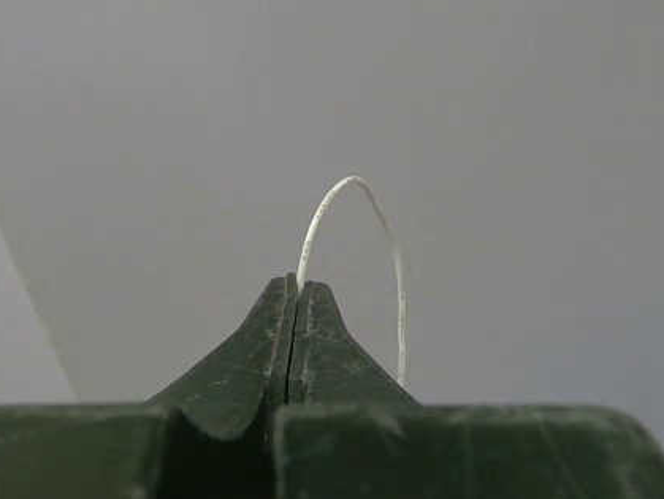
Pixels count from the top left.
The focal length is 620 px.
Q: Give me the range from the camera to the surface at (x=81, y=366). Give it in centimeters.
A: 57.7 cm.
Q: which one closer to camera, the surface at (x=633, y=53) or the surface at (x=568, y=271)?
A: The surface at (x=633, y=53).
Q: What's the as-the-crow-flies distance from the surface at (x=398, y=317) to the surface at (x=633, y=53), in centimeters?
A: 25.9 cm.
Q: Tell me how far into the scene the surface at (x=366, y=135) sits, measured from the camera. Give it in centimeters.
A: 45.6 cm.
Q: Between the surface at (x=81, y=366) and the surface at (x=366, y=135), what's the distance, in centimeters?
A: 34.5 cm.
Q: Depth ordering question: the surface at (x=328, y=16) in front of the surface at (x=398, y=317) relative to the camera?
A: Yes.
Q: Depth estimate for the surface at (x=487, y=328), please. Give it in centimeters.
A: 51.4 cm.
